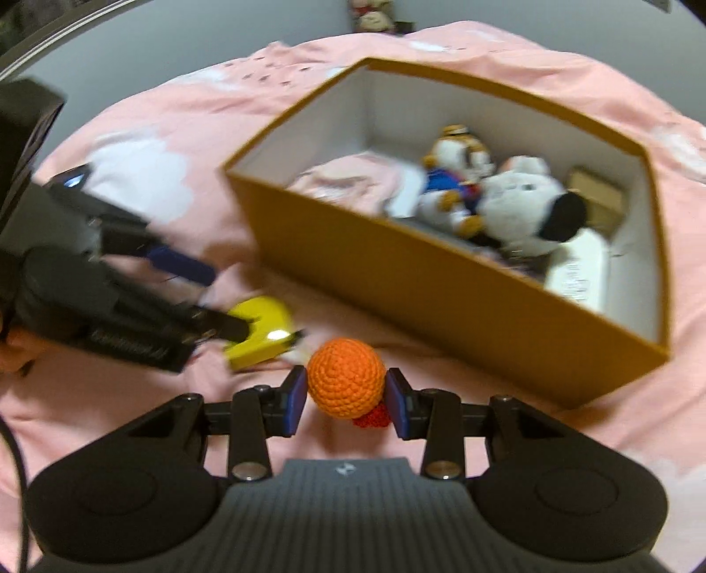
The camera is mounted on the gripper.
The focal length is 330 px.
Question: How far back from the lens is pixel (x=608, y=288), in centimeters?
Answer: 21.0 cm

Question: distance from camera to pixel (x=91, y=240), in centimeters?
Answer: 12.8 cm

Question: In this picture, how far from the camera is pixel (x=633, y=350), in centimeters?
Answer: 11.8 cm

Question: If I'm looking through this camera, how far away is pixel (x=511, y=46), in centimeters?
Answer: 63.1 cm

